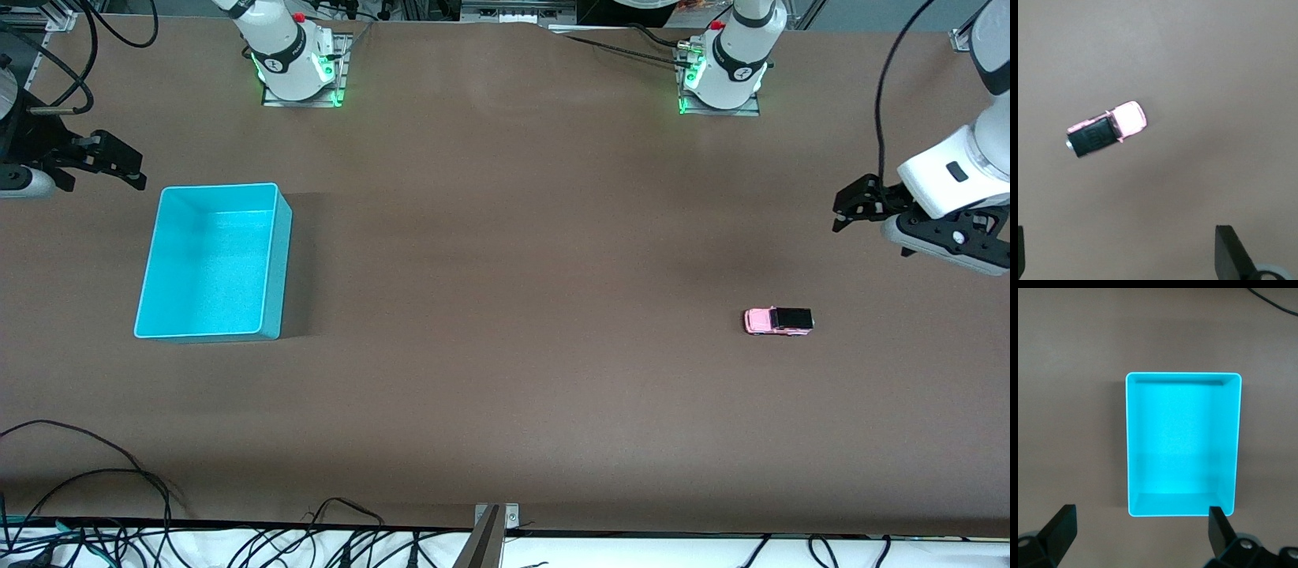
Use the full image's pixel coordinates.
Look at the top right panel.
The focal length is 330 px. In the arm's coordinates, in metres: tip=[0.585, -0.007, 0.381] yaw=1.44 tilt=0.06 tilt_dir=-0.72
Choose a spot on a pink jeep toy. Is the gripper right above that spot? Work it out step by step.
Pink jeep toy: at (1106, 130)
Where the gripper would land: (1142, 116)
Offset right in the image ≈ -0.055 m
Offset up in the image ≈ -0.018 m
Image right, in the arm's axes = (cos(yaw), sin(yaw)) = (cos(1.44), sin(1.44)) = (0.130, 0.991)
Image up, in the arm's axes = (-sin(yaw), cos(yaw)) = (-0.991, 0.130)
Move = offset right * image right + offset up * image up = -0.055 * (0.130, 0.991) + (-0.018) * (-0.991, 0.130) = (0.011, -0.057) m
Goal = tip + move = (0.585, -0.007) + (0.011, -0.057) = (0.596, -0.064) m
Length of the move = sqrt(0.011^2 + (-0.057)^2) = 0.058 m
Lined up (within 0.02 m)? 0.058 >= 0.02, so no
